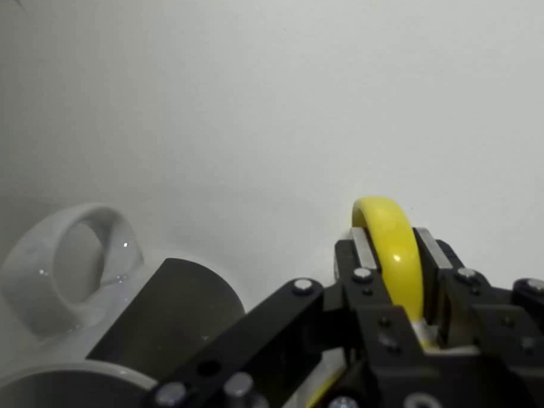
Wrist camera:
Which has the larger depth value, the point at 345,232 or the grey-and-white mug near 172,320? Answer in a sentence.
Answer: The farther one is the point at 345,232.
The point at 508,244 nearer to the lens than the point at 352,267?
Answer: no
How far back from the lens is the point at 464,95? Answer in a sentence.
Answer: Its depth is about 8.0 inches.
